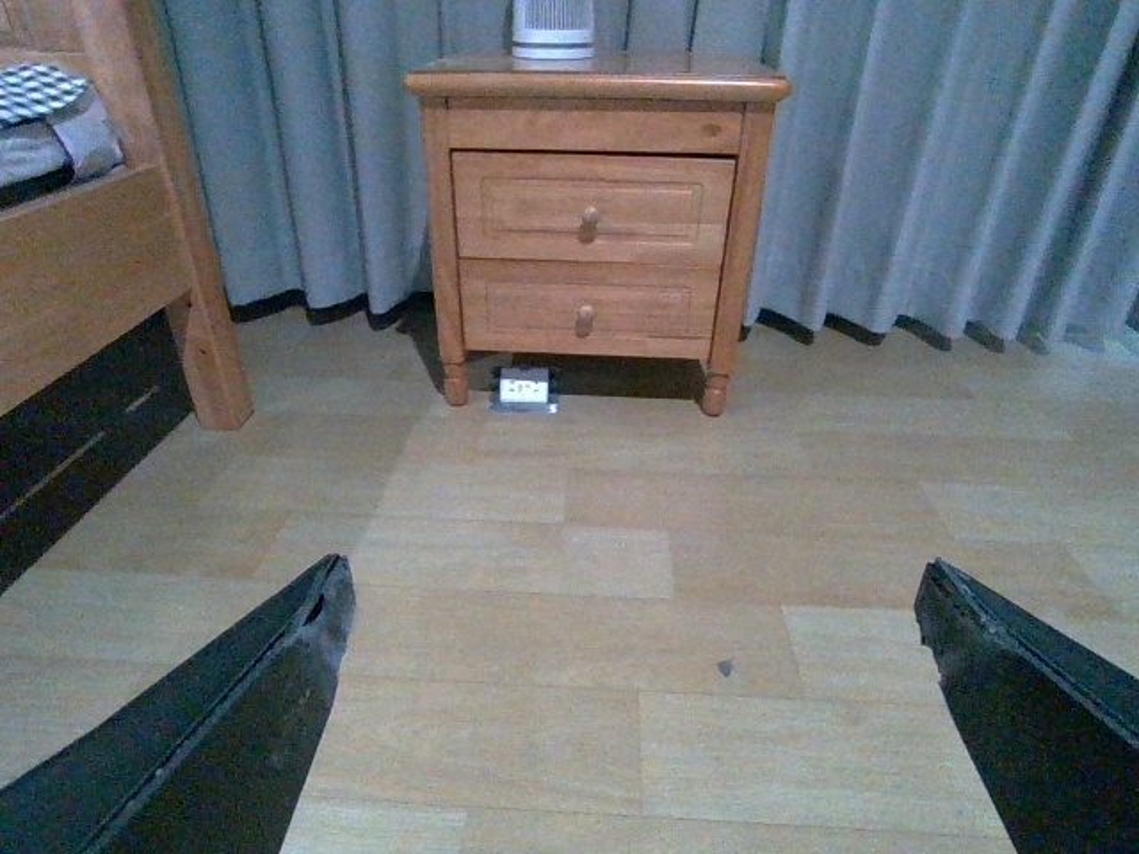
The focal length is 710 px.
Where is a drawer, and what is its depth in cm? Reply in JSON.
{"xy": [524, 205], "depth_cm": 96.0}
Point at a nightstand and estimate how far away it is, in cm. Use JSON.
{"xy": [595, 185], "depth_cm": 94.0}
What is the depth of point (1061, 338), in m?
1.408
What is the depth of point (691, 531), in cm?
91.7
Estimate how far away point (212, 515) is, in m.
0.937
